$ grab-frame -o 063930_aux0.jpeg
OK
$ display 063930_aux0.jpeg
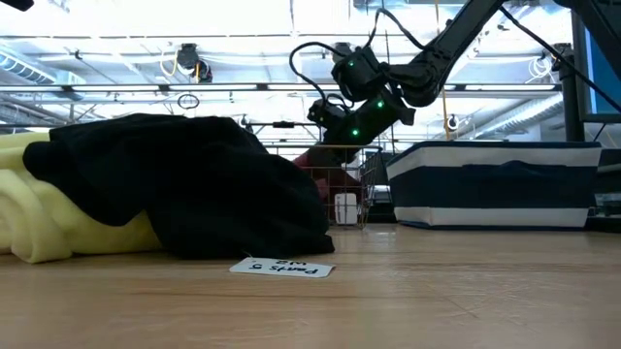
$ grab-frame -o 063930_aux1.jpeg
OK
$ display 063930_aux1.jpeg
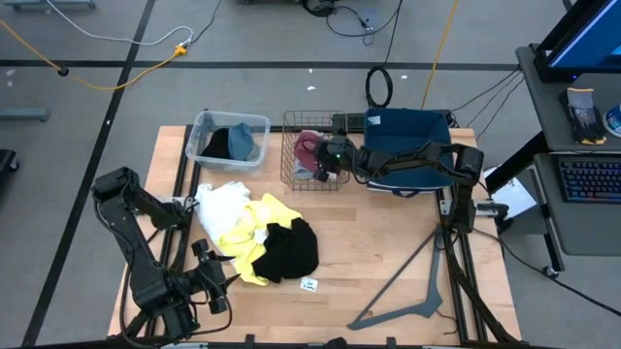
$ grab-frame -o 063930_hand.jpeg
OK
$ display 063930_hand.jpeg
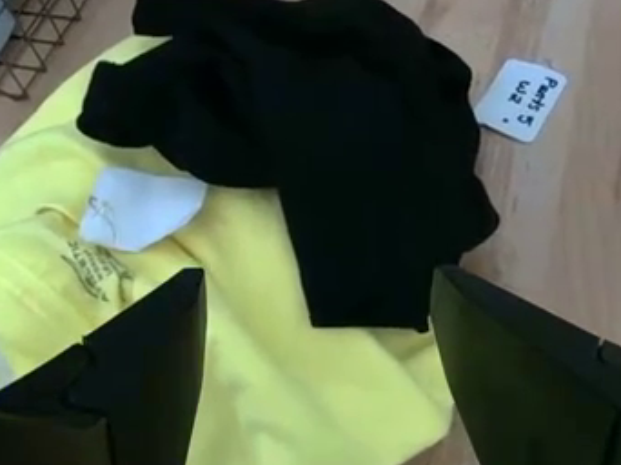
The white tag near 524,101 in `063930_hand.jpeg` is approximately 1.4 inches in width.
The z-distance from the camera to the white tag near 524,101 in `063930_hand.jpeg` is 12.5 inches.
